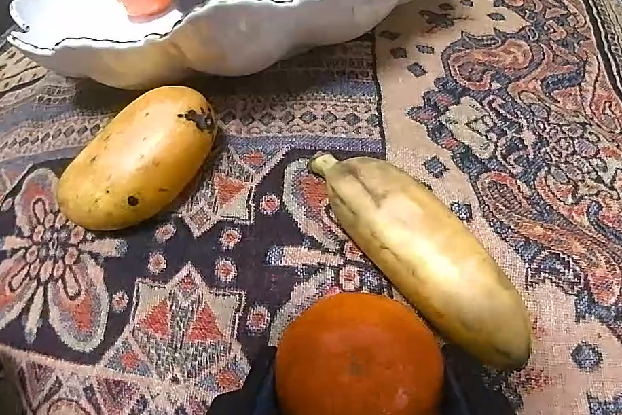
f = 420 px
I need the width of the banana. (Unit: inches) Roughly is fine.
1 in.
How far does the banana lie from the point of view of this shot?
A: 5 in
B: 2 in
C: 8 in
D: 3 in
A
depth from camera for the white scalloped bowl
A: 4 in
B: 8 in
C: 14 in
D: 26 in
B
